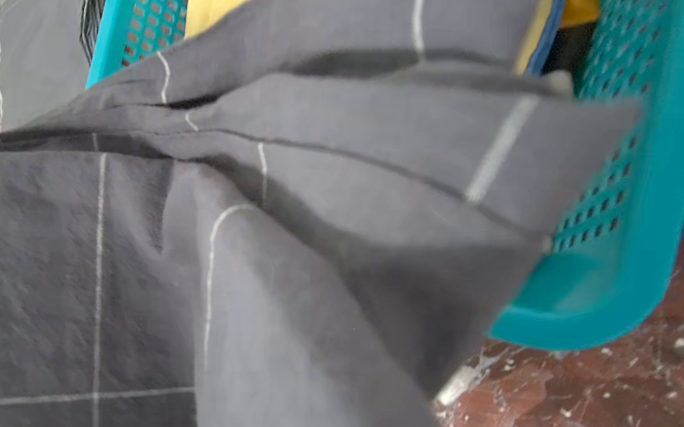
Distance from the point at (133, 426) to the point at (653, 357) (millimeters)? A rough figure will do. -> 273
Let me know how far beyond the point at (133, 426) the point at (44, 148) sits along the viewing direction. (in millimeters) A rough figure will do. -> 41
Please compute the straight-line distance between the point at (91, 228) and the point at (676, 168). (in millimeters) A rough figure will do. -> 206
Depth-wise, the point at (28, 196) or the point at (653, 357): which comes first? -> point at (28, 196)
